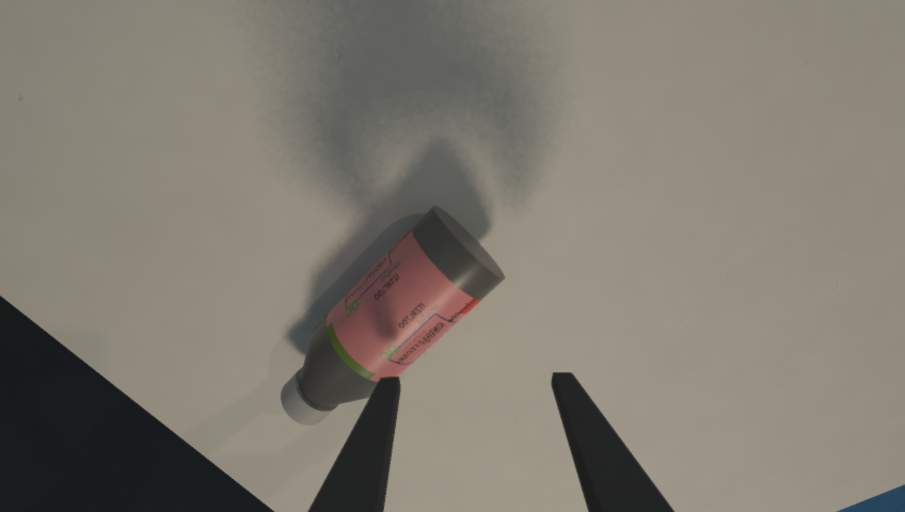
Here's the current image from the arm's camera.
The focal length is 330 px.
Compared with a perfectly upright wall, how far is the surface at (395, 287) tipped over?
46 degrees

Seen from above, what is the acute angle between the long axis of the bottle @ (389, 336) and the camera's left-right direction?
45 degrees

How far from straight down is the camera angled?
26 degrees

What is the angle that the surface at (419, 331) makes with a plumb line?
80 degrees

